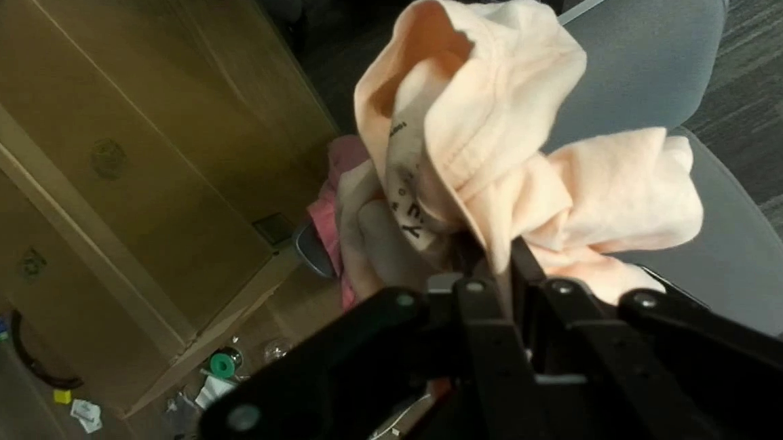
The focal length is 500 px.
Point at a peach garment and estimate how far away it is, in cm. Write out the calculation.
Position in the image: (466, 85)
Edge pixels: (366, 148), (691, 153)
Apparent size = sqrt((691 - 366)**2 + (153 - 148)**2) = 325 px
Actual size ~ 11.3 cm
Depth = focal length * actual size / apparent size = 500 * 11.3 / 325 = 17.4 cm
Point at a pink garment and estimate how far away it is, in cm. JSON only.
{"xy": [348, 154], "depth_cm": 47.7}
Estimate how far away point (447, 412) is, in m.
0.088
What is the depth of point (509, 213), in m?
0.154
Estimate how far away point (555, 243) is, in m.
0.161
